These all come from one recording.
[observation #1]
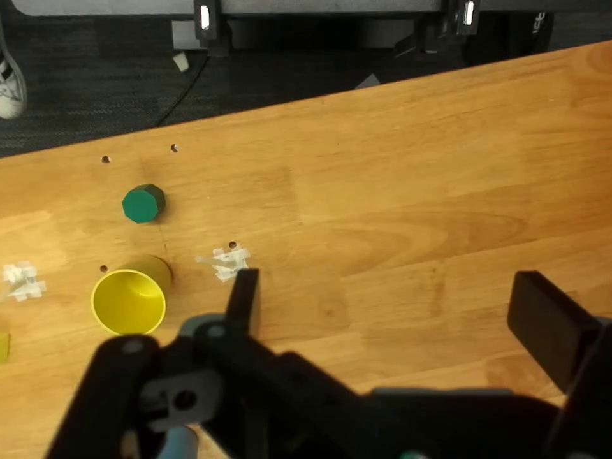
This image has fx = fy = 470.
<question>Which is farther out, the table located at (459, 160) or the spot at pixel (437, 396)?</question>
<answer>Probably the table located at (459, 160).</answer>
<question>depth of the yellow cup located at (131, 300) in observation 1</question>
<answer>I'd estimate 21.8 in.</answer>
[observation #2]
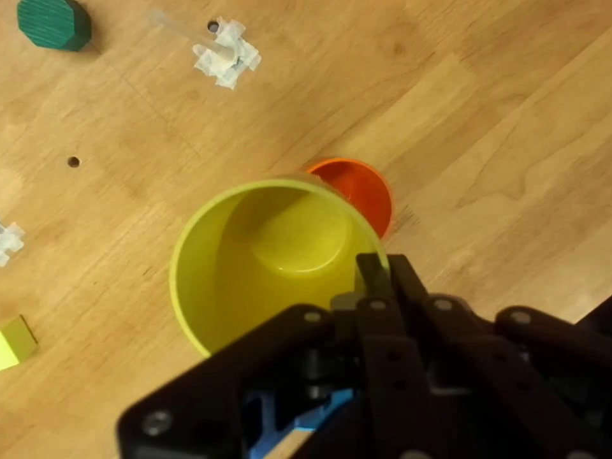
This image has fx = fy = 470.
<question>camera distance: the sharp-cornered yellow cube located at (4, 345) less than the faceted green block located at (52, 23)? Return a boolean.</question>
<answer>False</answer>
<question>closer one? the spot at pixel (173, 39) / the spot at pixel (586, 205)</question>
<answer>The spot at pixel (173, 39) is nearer.</answer>
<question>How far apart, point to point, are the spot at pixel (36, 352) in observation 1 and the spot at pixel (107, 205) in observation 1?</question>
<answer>I get 8.6 in.</answer>
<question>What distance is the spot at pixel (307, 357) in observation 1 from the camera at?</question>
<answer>24.1 in, roughly.</answer>
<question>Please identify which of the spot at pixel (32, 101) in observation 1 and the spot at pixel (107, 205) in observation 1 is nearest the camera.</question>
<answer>The closer one is the spot at pixel (107, 205) in observation 1.</answer>
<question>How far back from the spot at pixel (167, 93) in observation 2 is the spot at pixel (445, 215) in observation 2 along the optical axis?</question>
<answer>About 2.3 in further away.</answer>
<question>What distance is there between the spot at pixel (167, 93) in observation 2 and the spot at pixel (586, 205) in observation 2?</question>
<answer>approx 15.5 in</answer>
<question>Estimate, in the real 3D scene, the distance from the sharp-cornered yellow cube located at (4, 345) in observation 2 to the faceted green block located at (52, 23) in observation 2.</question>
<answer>It comes to 10.5 in.</answer>
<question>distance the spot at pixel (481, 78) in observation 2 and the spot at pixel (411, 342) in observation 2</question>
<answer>14.2 in or so.</answer>
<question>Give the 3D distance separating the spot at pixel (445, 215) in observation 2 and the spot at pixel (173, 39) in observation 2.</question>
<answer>My estimate is 11.0 in.</answer>
